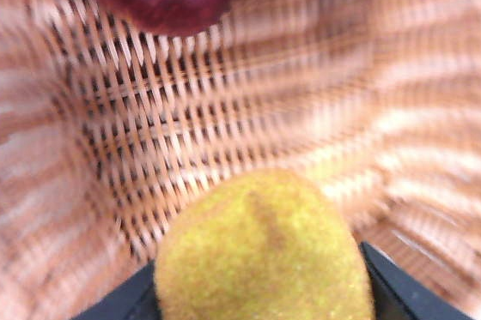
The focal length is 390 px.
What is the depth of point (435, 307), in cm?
8.3
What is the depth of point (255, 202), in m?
0.095
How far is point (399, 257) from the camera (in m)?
0.185
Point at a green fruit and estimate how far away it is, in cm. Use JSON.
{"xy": [263, 283], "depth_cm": 8.7}
